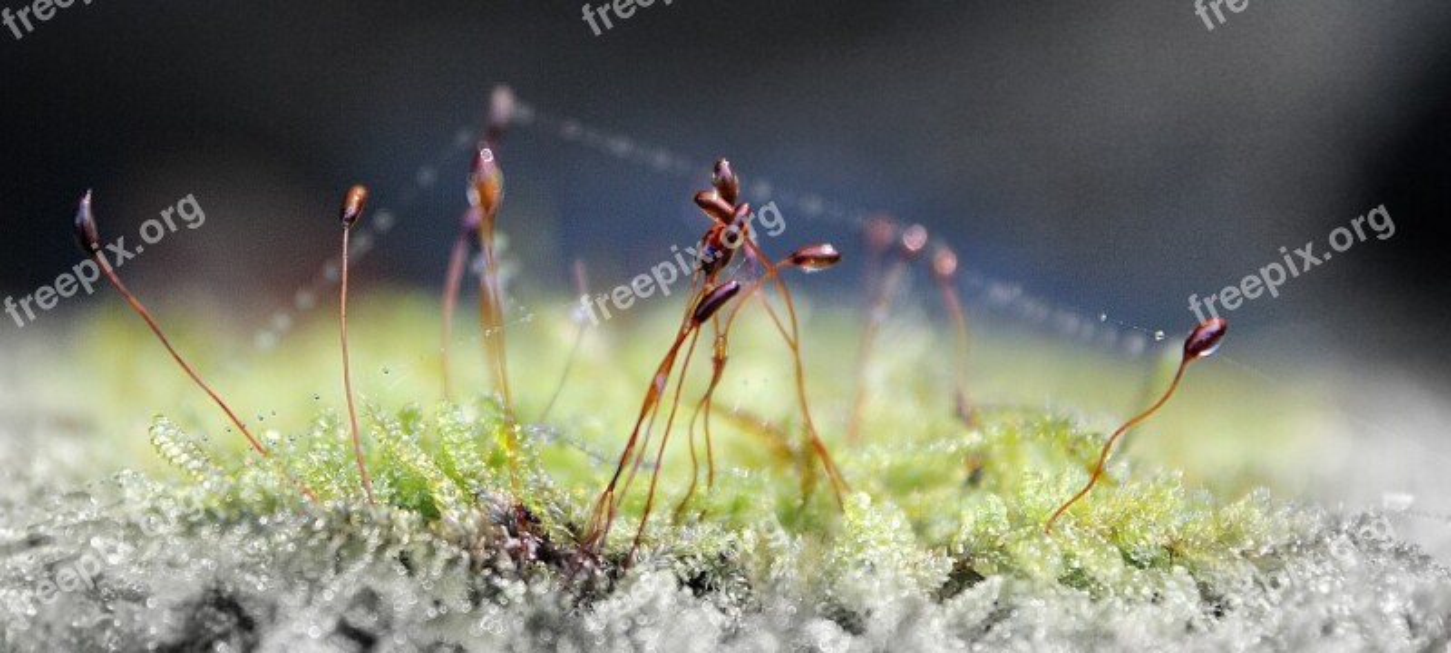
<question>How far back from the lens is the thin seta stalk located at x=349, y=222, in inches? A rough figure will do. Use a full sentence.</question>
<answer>The estimated depth of the thin seta stalk located at x=349, y=222 from the camera is 2 inches.</answer>
